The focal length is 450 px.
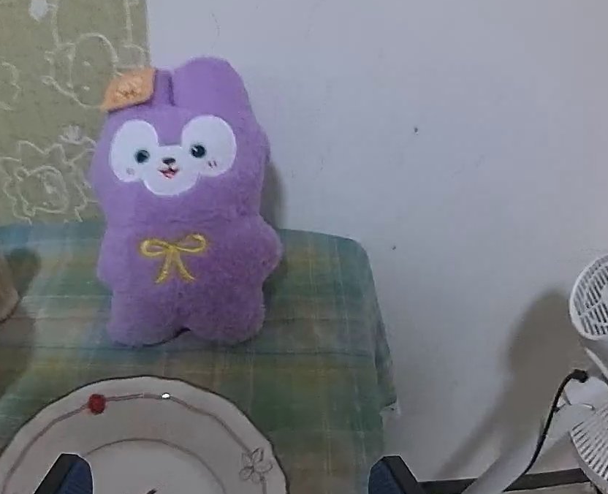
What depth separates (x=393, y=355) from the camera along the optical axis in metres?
0.580

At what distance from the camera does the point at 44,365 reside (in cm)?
29.5

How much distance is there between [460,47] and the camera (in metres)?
0.349

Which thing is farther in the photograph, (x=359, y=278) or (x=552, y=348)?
(x=552, y=348)

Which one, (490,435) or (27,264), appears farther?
(490,435)

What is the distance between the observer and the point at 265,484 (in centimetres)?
21.1

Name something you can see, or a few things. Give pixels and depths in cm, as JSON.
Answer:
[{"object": "purple plush bunny", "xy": [180, 223], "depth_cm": 29.3}, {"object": "red flower motif", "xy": [97, 405], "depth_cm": 24.1}]

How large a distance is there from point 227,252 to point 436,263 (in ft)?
0.899

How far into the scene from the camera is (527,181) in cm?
42.7

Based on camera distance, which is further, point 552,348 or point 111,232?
point 552,348

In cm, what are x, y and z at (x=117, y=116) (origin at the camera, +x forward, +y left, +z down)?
(31.2, 13.5, -10.5)

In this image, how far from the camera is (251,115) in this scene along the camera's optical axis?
0.339 metres

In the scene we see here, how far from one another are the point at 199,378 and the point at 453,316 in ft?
1.168

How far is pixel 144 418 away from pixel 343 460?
0.128 meters

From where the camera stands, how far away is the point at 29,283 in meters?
0.369

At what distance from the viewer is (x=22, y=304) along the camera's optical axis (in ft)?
1.135

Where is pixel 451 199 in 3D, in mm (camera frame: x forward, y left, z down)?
(441, -150, -53)

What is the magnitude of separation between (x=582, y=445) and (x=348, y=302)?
1.050 feet
